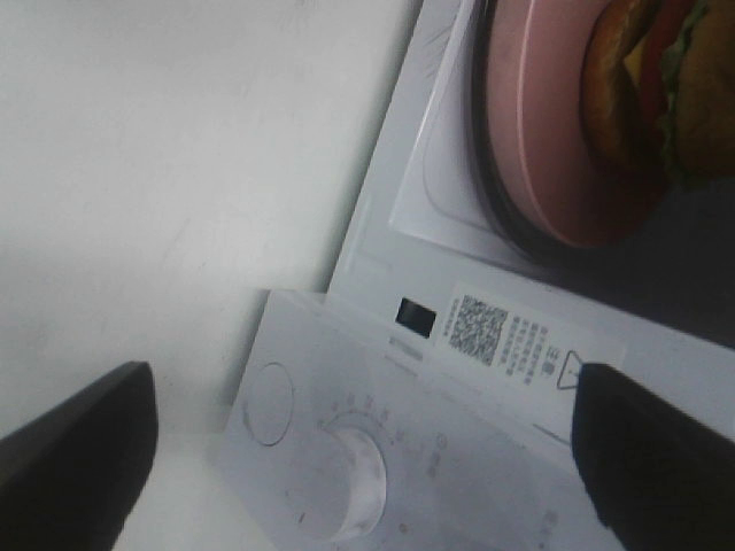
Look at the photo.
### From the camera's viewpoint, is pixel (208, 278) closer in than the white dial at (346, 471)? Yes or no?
no

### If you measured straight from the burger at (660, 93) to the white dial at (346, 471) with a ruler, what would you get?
9.3 inches

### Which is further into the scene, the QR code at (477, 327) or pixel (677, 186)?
The farther one is pixel (677, 186).

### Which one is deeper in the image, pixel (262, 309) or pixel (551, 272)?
My answer is pixel (551, 272).

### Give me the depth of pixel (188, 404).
Depth: 11.4 inches.

